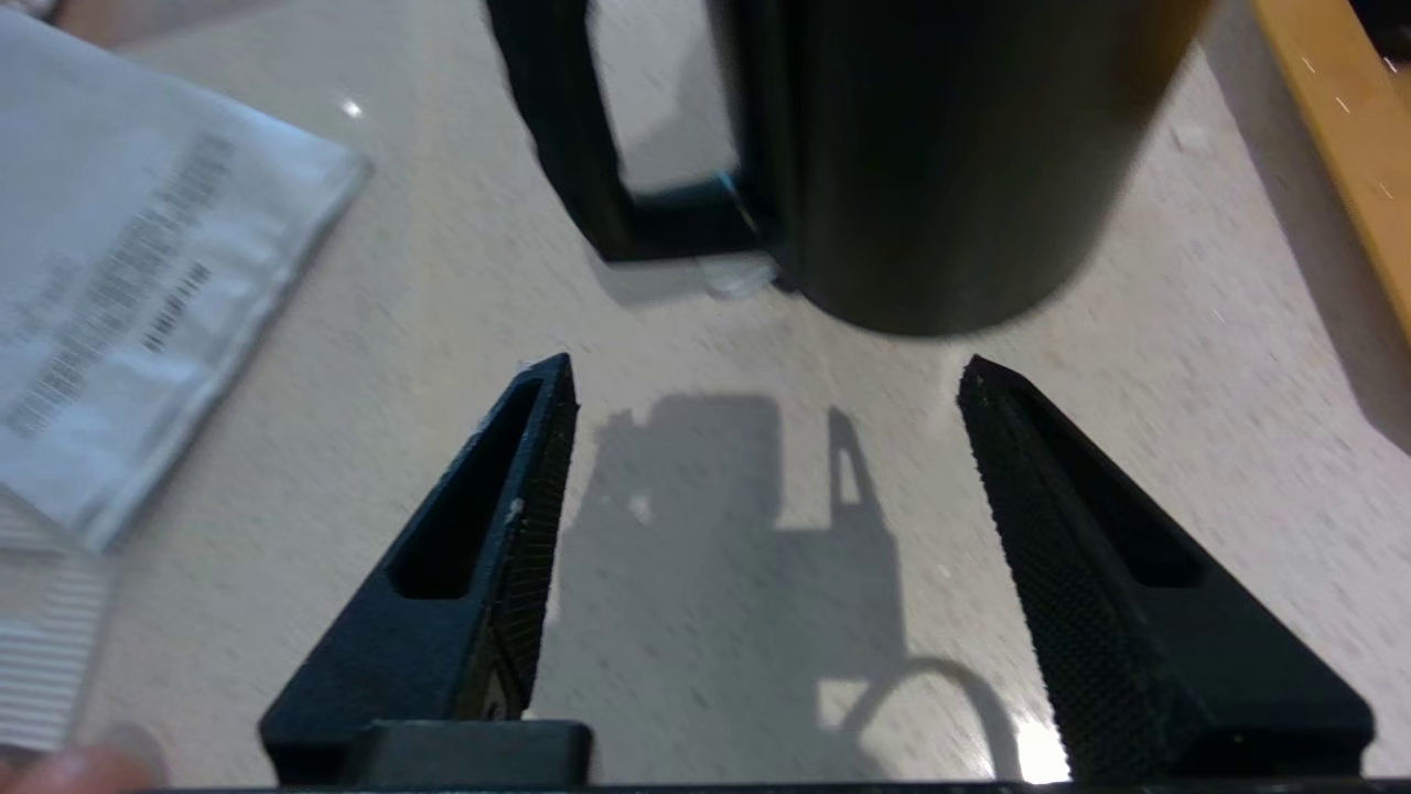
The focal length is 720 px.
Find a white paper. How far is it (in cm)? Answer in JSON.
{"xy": [173, 196], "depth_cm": 37.0}
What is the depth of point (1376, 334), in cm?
24.7
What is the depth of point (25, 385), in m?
0.346
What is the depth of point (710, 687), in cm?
25.8
